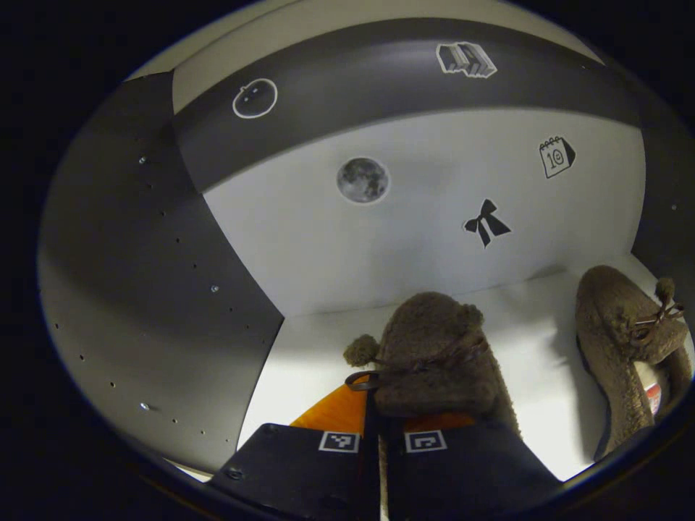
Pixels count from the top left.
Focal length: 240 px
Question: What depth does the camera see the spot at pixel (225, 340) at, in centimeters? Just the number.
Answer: 19.4

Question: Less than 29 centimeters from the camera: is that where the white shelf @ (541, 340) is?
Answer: yes

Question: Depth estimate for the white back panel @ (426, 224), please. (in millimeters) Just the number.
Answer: 184

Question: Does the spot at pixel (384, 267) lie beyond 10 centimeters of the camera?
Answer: yes

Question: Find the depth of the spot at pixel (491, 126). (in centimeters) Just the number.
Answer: 11.9

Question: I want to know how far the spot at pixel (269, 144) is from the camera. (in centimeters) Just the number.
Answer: 15.8

